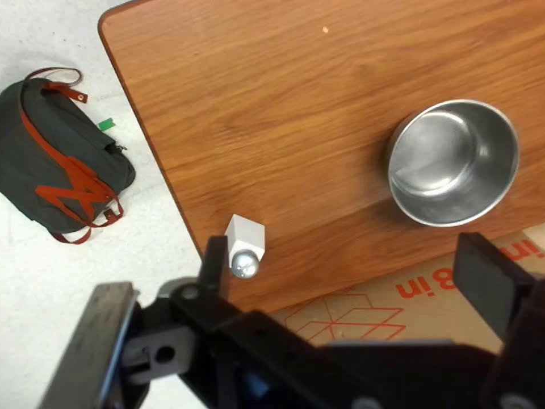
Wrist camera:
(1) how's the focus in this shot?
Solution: it's a bit soft overall, and the gripper parts up close look blurry.
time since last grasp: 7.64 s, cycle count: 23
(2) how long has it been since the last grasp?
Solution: 7.64 s
(3) For this image, determine the depth of the point @ (248, 234). No need to be exact. Write numbers in words.
Solution: Forty centimetres.
(4) Quick one: depth of the silver bowl @ (499, 171)? No need to be exact. Write numbers in words.
Solution: Thirty-nine centimetres.
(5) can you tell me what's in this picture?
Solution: a wrist camera view of a wood-grain tabletop with a silver bowl and a small white object with a shiny round end, plus a dark grey backpack with reddish straps off to the side, some printed cardboard, and dark gripper parts along the bottom.
(6) depth from camera for the spot at pixel (542, 97)
No need to be exact. Write numbers in words.
Solution: Forty-two centimetres.
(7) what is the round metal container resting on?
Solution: it's sitting on a brown wood-grain surface.
(8) Can you measure the point @ (248, 234) to the silver bowl @ (499, 171)? No need to be exact. Write numbers in words.
Solution: Twenty-four centimetres.
